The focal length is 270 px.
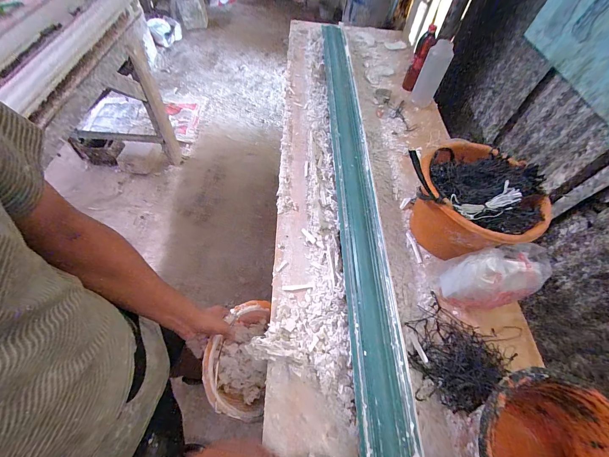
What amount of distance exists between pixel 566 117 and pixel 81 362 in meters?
1.596

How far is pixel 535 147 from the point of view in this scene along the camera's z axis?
1.180m

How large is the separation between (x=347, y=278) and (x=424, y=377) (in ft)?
0.834

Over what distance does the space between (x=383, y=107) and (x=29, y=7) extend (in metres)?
1.598

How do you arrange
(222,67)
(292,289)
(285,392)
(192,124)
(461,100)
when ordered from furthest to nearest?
(222,67) → (192,124) → (461,100) → (292,289) → (285,392)

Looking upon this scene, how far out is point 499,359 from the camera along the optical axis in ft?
1.860

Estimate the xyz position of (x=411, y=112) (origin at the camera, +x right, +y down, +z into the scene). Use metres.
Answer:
(0.420, -0.455, 1.058)

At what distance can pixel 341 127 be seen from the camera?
89.4cm

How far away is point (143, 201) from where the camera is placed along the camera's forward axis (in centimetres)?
175.2

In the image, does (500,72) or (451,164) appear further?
(500,72)

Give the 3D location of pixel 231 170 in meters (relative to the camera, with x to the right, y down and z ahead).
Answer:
(-0.520, -0.415, 1.927)

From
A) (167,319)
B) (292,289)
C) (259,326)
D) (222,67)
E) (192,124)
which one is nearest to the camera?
(167,319)

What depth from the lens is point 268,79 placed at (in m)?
2.476

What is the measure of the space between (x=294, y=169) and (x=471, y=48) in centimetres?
149.9

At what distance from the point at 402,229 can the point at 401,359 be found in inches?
13.64

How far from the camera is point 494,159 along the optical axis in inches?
25.18

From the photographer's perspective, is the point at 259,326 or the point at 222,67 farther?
the point at 222,67

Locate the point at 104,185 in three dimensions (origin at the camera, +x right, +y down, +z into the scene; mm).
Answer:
(-1293, -278, 1749)

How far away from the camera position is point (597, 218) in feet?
2.975

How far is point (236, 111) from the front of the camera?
2274mm

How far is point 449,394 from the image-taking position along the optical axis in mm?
546

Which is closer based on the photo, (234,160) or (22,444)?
(22,444)

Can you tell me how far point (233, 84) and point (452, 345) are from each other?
8.551 ft
